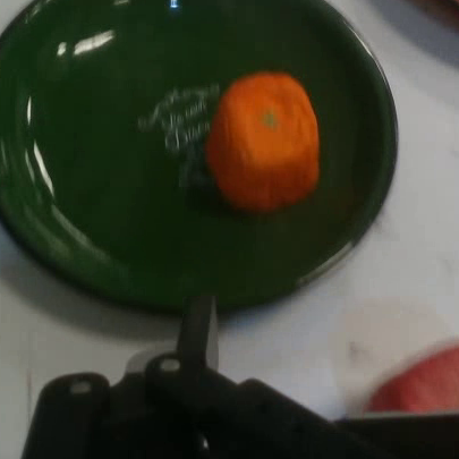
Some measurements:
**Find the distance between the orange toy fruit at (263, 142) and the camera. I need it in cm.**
33.7

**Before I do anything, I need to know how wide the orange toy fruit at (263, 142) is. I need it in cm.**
5.7

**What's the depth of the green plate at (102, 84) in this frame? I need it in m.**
0.381

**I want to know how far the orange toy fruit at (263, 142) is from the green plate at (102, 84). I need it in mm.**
105

